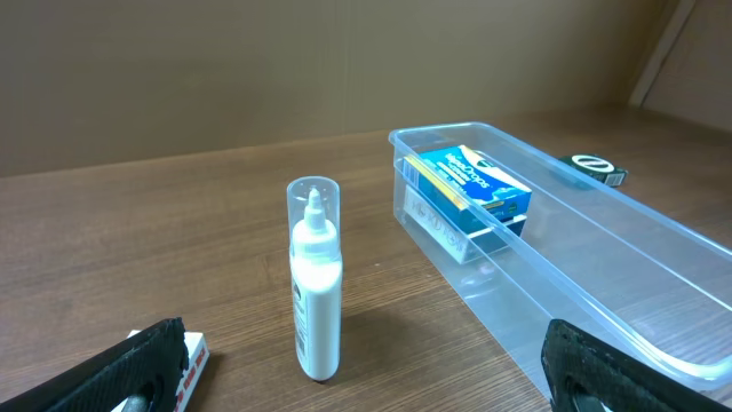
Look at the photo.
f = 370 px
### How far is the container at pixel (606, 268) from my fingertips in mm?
319 millimeters

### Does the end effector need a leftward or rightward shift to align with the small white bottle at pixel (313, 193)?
left

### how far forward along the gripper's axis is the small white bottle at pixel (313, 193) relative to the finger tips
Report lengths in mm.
114 millimeters

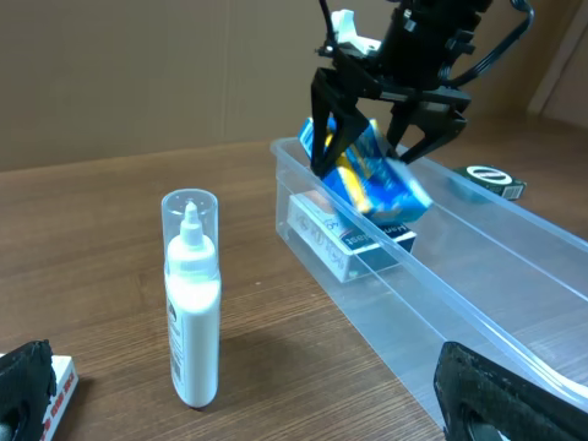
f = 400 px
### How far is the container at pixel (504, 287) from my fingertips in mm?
322 millimeters

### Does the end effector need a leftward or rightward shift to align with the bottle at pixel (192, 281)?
left

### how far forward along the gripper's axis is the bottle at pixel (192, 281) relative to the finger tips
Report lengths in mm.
102 millimeters

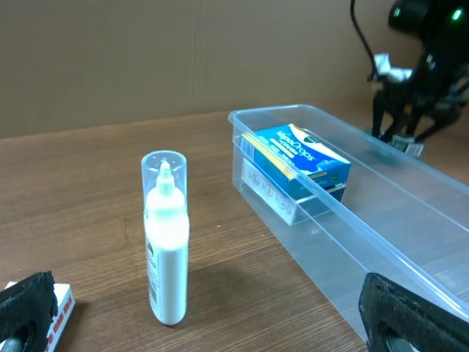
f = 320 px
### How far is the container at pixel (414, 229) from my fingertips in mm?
318 millimeters

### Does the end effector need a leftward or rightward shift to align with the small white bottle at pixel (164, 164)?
left

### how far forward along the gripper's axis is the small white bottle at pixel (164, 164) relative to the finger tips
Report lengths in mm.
113 millimeters

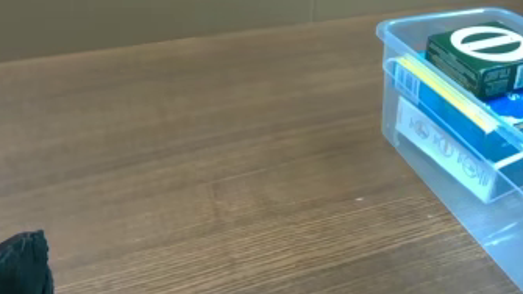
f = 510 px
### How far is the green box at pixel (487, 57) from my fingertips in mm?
292 millimeters

